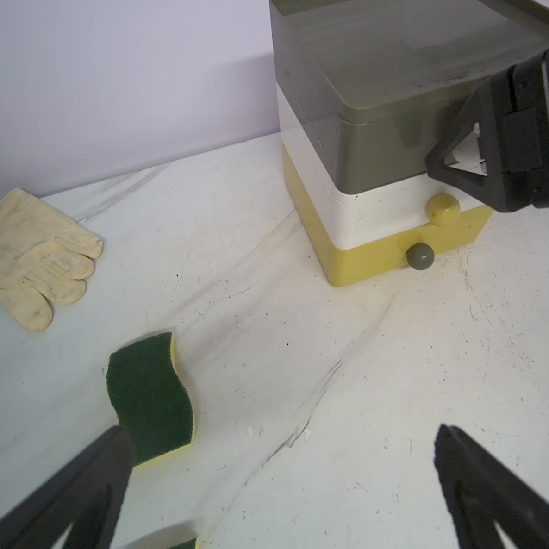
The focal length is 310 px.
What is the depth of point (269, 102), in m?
0.54
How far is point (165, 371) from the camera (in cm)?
32.0
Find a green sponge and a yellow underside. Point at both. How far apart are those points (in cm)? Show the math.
Green sponge: pixel (147, 393), depth ≈ 30.8 cm
Yellow underside: pixel (354, 264), depth ≈ 34.0 cm
Difference in the image plane ≈ 24.2 cm
Depth difference = 34.0 - 30.8 = 3.2 cm
Distance = sqrt(difference in the image plane^2 + depth difference^2) = sqrt(24.2^2 + 3.2^2) = 24.4 cm
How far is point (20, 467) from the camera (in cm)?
30.3
